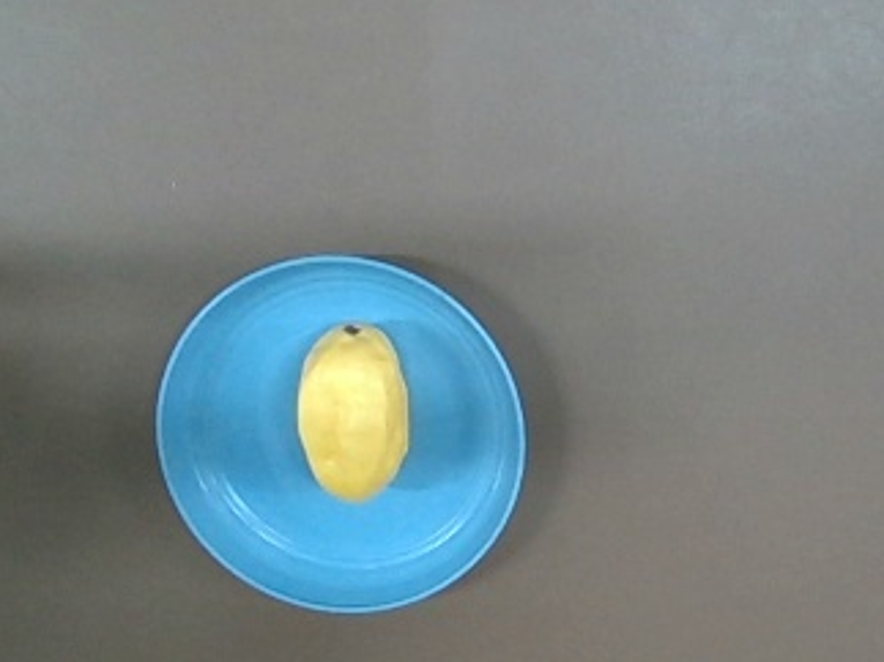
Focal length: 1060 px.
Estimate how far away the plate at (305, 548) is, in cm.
57.1
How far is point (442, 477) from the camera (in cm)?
57.8
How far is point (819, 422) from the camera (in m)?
0.575
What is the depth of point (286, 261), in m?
0.568
